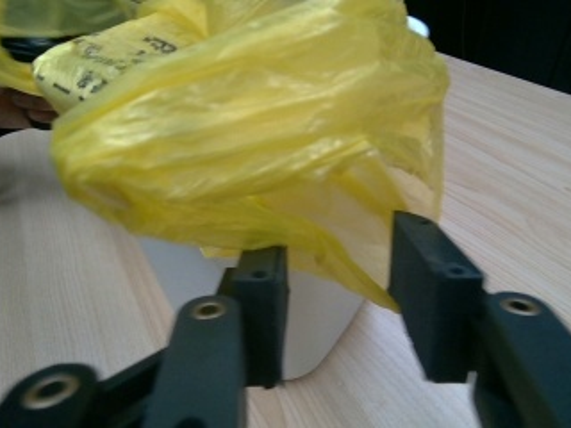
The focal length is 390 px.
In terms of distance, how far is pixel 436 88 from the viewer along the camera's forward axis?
109 mm

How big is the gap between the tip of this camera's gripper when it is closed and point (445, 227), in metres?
0.203

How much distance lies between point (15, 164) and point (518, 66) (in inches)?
62.23

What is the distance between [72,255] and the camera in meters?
0.294

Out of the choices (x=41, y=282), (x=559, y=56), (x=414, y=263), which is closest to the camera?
(x=414, y=263)

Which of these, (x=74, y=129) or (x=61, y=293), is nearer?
(x=74, y=129)

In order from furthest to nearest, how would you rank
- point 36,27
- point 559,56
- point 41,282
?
point 559,56
point 41,282
point 36,27

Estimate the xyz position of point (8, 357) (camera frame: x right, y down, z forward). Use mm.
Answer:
(-161, 83, 232)

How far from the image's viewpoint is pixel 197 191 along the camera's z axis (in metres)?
0.084

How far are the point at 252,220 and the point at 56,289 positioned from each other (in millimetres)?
239

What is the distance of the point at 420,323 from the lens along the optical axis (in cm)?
8.1

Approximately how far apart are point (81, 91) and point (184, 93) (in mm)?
45

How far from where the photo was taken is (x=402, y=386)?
0.199m

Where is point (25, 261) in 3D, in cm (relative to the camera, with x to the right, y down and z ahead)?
(-19.0, 3.5, 29.4)

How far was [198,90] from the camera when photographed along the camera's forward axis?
8.5cm

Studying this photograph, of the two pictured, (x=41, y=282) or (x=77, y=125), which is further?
(x=41, y=282)

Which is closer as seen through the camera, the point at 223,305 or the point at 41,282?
the point at 223,305

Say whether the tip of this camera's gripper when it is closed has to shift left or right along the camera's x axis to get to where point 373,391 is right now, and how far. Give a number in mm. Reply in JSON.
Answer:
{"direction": "right", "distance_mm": 31}

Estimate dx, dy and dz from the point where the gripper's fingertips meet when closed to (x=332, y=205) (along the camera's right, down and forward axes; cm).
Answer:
(-0.3, -0.8, -1.6)

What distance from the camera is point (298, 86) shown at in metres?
0.087

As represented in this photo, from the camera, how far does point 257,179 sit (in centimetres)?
8.4

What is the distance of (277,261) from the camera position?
86 mm

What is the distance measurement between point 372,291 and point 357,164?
39 mm

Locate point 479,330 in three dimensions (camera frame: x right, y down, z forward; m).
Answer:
(0.036, 0.022, 0.071)

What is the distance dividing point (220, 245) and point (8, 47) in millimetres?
207

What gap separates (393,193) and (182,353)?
0.064 metres

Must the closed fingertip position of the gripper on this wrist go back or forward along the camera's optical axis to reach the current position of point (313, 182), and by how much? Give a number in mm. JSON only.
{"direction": "back", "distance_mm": 23}
